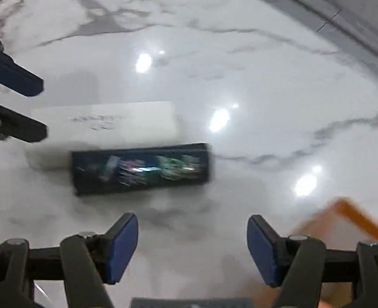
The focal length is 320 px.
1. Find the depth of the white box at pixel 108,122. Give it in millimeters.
315
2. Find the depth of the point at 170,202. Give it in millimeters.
313
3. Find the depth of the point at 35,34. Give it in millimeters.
415
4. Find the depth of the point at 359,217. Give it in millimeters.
207
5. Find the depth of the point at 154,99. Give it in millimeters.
380
